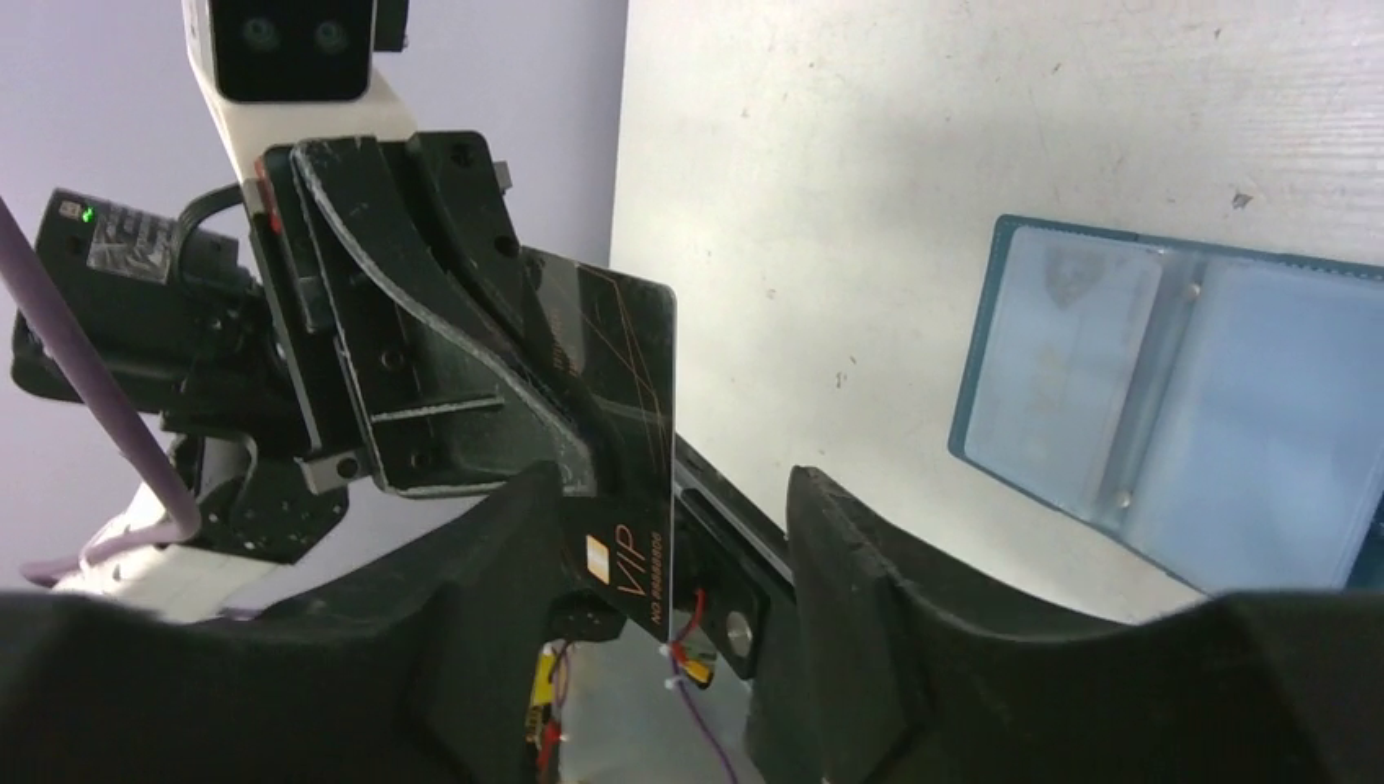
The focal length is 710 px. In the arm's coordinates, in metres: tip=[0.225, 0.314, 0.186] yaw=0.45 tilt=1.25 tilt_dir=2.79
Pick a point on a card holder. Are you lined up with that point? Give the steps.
Card holder: at (1169, 409)
Where the gripper would land if lowered straight down: (1157, 420)
Offset right in the image: about 0.003 m
Offset up in the image: about 0.004 m
Image right, in the arm's axes = (cos(yaw), sin(yaw)) = (cos(0.45), sin(0.45)) = (0.900, 0.435)
Image up, in the arm's axes = (-sin(yaw), cos(yaw)) = (-0.435, 0.900)
Move = offset right * image right + offset up * image up = 0.003 * (0.900, 0.435) + 0.004 * (-0.435, 0.900) = (0.001, 0.005) m
New position = tip + move = (0.225, 0.314) + (0.001, 0.005) = (0.226, 0.319) m
Distance to move = sqrt(0.001^2 + 0.005^2) = 0.005 m
Lined up (within 0.02 m)? 0.005 < 0.02, so yes
